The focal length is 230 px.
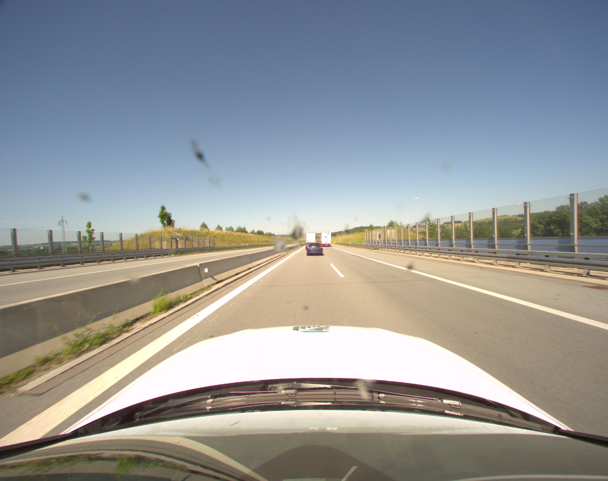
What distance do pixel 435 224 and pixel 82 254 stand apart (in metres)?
42.6

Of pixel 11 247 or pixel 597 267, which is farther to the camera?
pixel 11 247

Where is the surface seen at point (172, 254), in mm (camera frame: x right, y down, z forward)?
(-17682, 2032, 29761)

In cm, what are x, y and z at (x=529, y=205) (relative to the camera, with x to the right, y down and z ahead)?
(1104, -165, 1135)

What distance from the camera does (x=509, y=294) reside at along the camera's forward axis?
6099 mm

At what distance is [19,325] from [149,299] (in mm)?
2114

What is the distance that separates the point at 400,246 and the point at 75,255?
2891 cm

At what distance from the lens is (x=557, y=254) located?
903 centimetres

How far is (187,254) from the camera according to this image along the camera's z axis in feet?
104

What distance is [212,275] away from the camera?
8035 millimetres

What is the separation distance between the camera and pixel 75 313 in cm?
345

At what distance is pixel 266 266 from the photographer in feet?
45.7

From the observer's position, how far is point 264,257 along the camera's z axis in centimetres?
1696

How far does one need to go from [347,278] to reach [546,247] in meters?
9.77

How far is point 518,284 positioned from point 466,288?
6.35ft

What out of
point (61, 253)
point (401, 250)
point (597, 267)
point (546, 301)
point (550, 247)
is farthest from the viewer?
point (401, 250)

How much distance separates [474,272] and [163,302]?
11993 millimetres

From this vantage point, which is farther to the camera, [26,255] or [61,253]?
[61,253]

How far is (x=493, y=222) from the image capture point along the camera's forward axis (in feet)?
44.7

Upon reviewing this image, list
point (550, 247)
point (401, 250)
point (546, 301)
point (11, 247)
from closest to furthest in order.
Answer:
point (546, 301), point (550, 247), point (11, 247), point (401, 250)

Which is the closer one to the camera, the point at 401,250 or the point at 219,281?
the point at 219,281

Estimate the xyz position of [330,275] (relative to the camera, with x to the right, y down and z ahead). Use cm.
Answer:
(101, 159, 1022)

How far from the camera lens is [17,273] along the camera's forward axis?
13362mm
